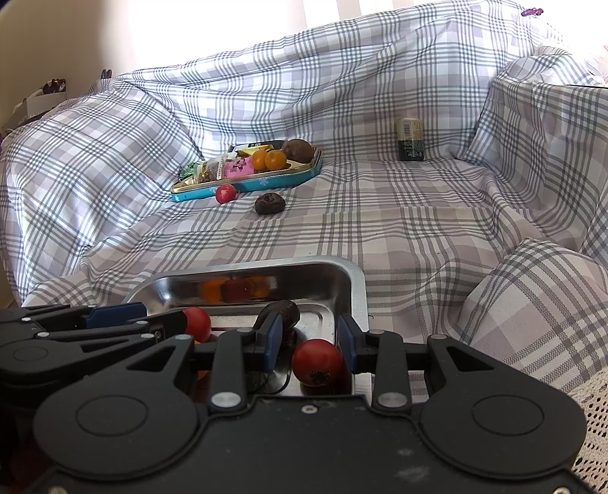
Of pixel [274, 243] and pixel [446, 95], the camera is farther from pixel [446, 95].
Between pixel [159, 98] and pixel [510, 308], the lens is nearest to pixel [510, 308].
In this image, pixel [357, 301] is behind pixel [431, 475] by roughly 169 millimetres.
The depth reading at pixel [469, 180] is 421 millimetres.
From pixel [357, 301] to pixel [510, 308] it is 108 millimetres.
